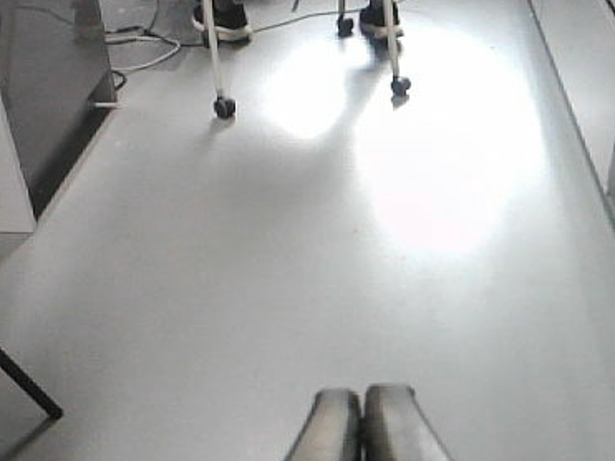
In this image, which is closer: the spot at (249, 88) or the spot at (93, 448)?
The spot at (93, 448).
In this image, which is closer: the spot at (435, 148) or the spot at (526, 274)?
The spot at (526, 274).
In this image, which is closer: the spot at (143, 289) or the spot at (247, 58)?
The spot at (143, 289).
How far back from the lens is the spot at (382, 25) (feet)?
8.8 feet.
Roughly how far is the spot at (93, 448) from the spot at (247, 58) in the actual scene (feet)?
5.1 feet.
